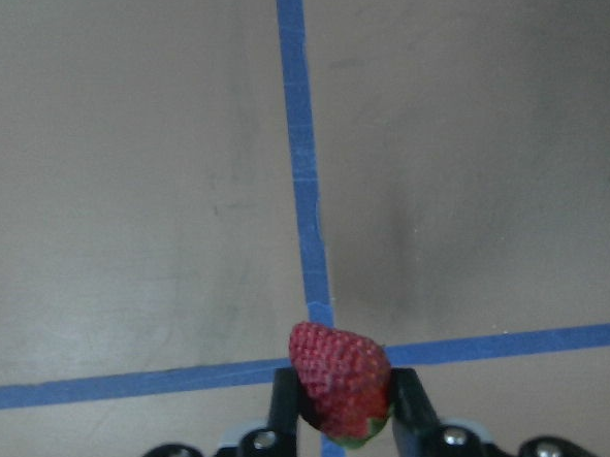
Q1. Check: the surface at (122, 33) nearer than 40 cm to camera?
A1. yes

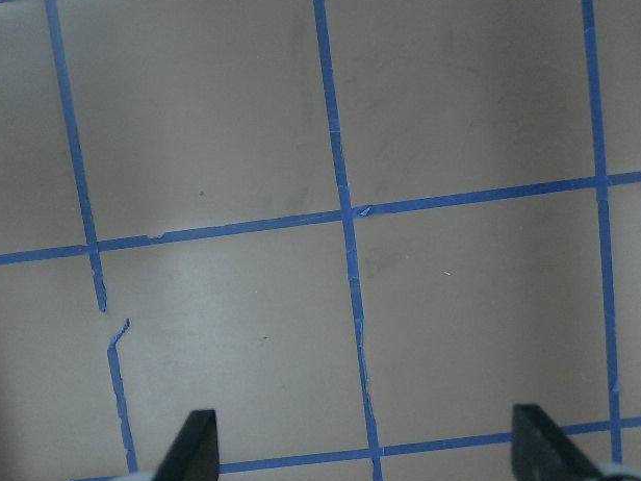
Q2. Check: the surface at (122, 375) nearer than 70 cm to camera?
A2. yes

